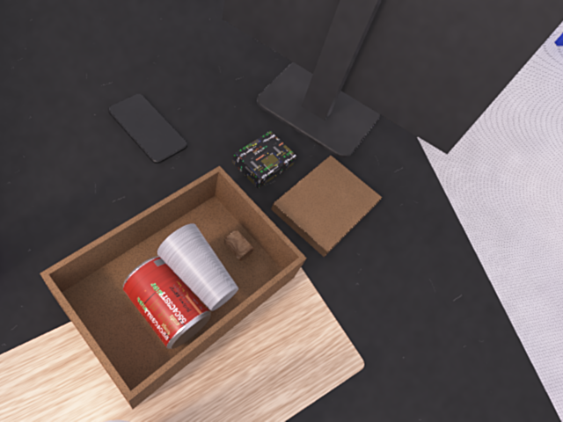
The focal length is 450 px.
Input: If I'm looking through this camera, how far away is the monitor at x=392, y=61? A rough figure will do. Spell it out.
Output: seventy-seven centimetres
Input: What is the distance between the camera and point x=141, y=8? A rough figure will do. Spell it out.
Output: ninety-seven centimetres
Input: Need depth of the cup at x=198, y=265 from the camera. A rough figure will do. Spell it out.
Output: fifty-eight centimetres
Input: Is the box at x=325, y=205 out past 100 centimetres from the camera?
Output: no
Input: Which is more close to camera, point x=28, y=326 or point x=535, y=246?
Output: point x=28, y=326
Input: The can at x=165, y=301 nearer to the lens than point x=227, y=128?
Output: yes
